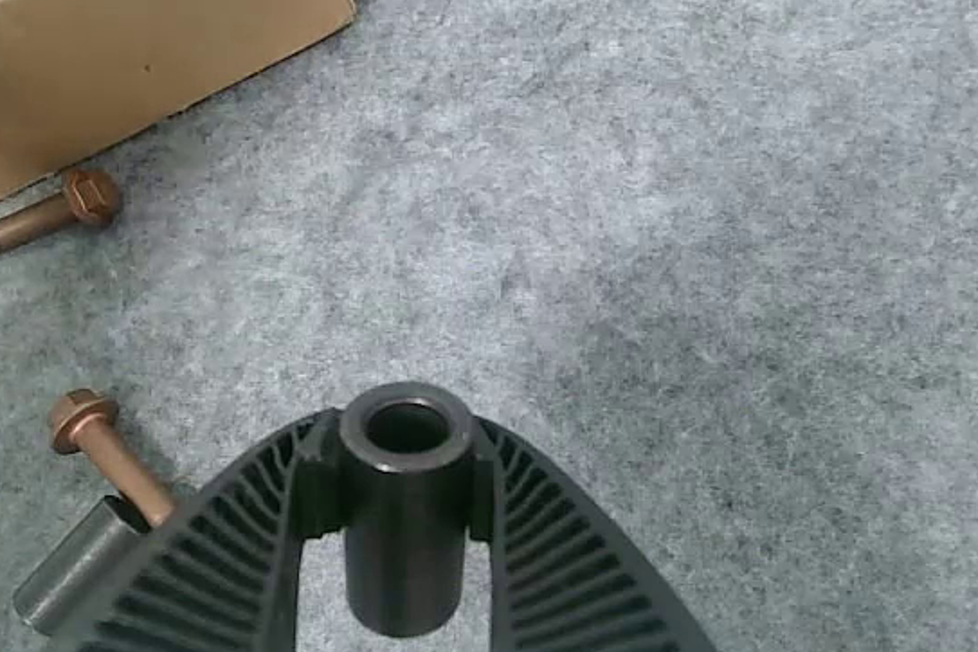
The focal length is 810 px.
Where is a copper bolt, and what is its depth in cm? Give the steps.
Position in the image: (81, 418)
Edge pixels: (55, 403), (166, 490)
Size in pixels = √((166 - 55)² + (490 - 403)²) = 141 px
Actual size ≈ 4.0 cm
Depth = focal length × actual size / size in pixels = 810 × 4.0 / 141 = 23.0 cm
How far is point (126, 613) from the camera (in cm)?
8.3
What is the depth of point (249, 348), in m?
0.243
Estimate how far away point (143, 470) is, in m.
0.226
